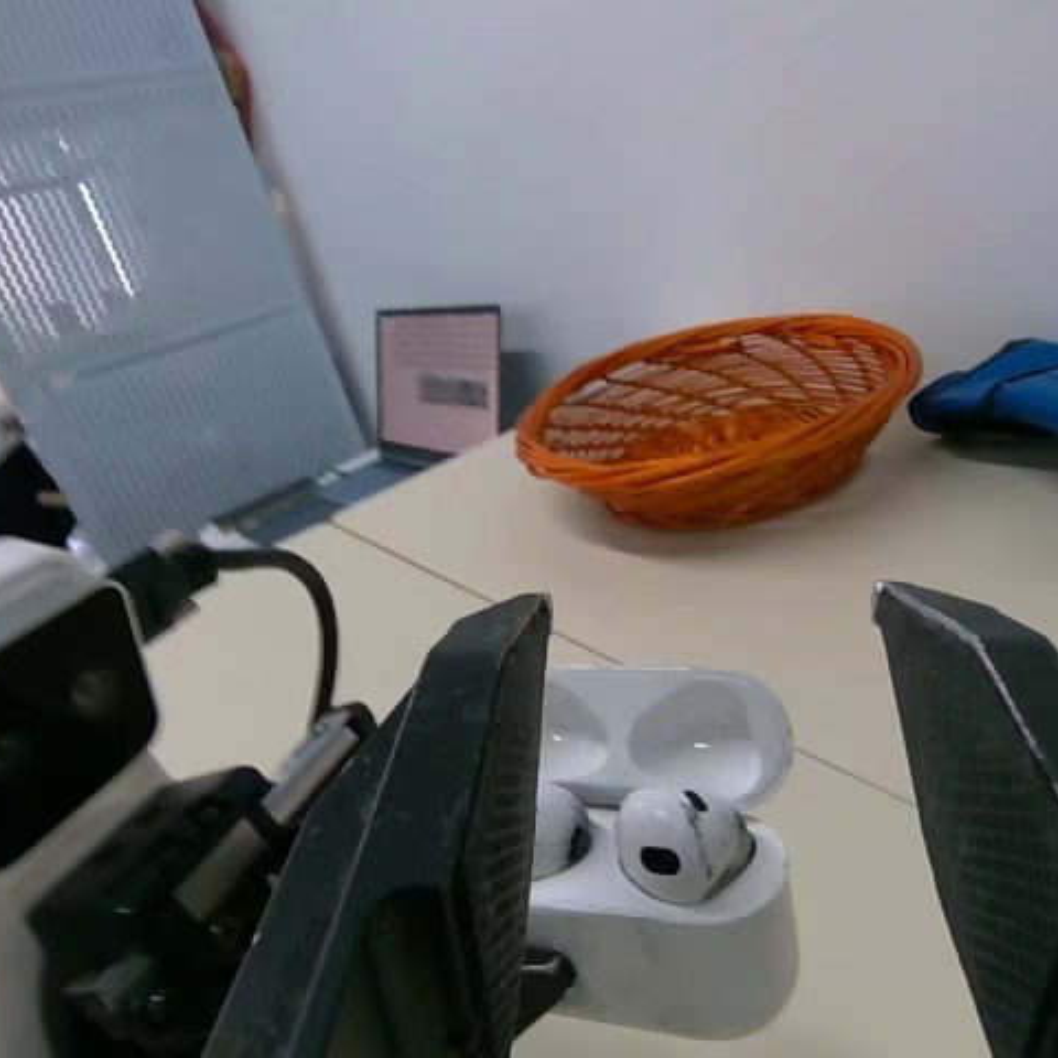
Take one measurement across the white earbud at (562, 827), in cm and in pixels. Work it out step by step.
Real size ≈ 1.4 cm
Edge pixels: (560, 871), (564, 789)
Size in pixels = √((564 − 560)² + (871 − 789)²) = 82 px
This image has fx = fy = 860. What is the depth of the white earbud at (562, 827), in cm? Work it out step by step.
Distance = focal length × real size / size in pixels = 860 × 1.4 / 82 = 14.7 cm
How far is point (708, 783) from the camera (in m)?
0.15
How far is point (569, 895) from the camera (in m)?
0.15
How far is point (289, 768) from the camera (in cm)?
19.3
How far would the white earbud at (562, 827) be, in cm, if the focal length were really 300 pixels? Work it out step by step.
Distance = focal length × real size / size in pixels = 300 × 1.4 / 82 = 5.1 cm
